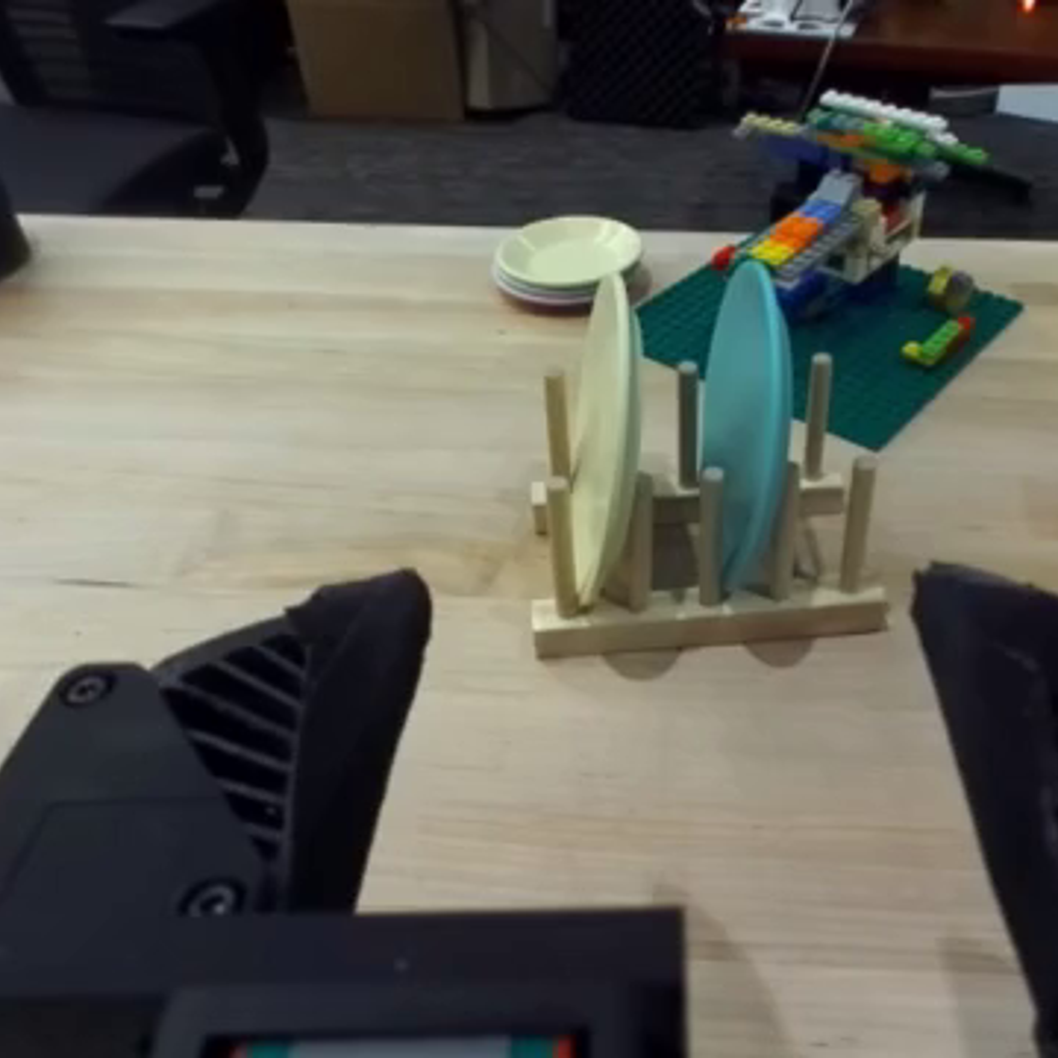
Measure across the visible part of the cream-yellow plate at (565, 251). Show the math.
Actual span ≈ 7.7 cm
Opposite edges: (498, 251), (639, 251)
Span in the image = 639 − 498 = 141 px
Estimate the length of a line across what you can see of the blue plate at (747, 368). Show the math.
Actual span ≈ 10.7 cm
Opposite edges: (736, 589), (755, 264)
Span in the image = √((755 − 736)² + (589 − 264)²) = 326 px
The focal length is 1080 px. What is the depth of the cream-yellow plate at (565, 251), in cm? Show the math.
Depth = focal length × actual span / span in the image = 1080 × 7.7 / 141 = 59.0 cm
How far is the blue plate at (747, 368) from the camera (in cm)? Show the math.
Depth = focal length × actual span / span in the image = 1080 × 10.7 / 326 = 35.4 cm
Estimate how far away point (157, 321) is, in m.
0.561
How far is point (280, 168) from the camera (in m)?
2.898
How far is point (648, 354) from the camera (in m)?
0.535
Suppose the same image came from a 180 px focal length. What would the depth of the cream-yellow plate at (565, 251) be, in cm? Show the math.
Depth = focal length × actual span / span in the image = 180 × 7.7 / 141 = 9.8 cm
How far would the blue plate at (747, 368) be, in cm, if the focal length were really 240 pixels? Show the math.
Depth = focal length × actual span / span in the image = 240 × 10.7 / 326 = 7.9 cm
